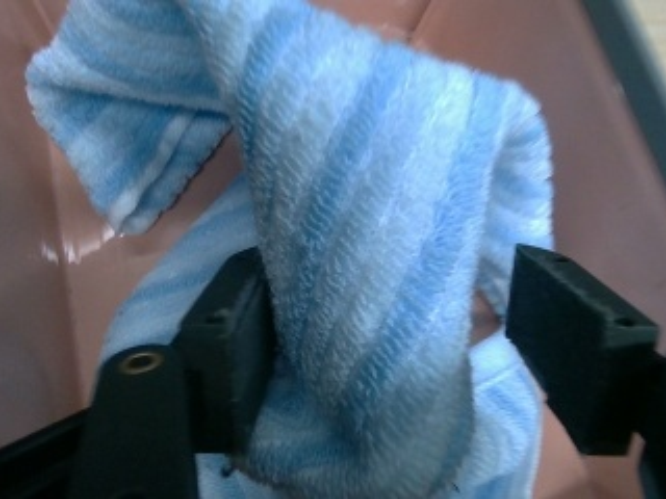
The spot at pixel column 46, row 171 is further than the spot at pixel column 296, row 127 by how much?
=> approximately 0.098 meters
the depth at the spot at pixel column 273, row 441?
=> approximately 0.078 meters
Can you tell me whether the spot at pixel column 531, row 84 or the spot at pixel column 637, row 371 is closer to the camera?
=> the spot at pixel column 637, row 371
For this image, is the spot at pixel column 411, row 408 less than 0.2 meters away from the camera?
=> yep
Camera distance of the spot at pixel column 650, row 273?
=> approximately 0.140 meters
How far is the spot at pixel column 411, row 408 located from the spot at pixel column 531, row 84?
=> approximately 0.151 meters
